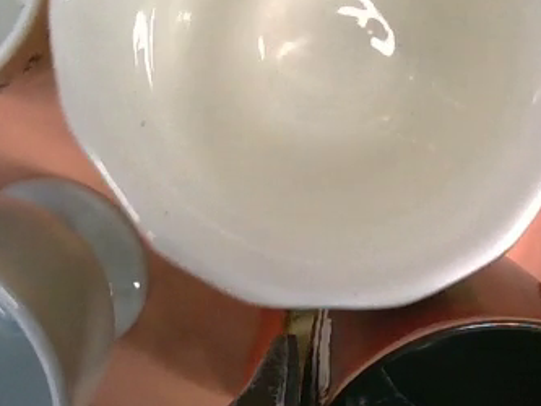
Comparing the point at (137, 310) and the point at (530, 323), the smaller distance from the camera belongs to the point at (530, 323).
The estimated distance from the point at (73, 393) to the point at (137, 310) is 91 millimetres.
The vector from the point at (494, 189) to the point at (137, 125) has a length of 60 millimetres.
Measured from the camera, the point at (137, 125) is 112 millimetres away.
The point at (166, 166) lies at roughly 113 millimetres from the camera.
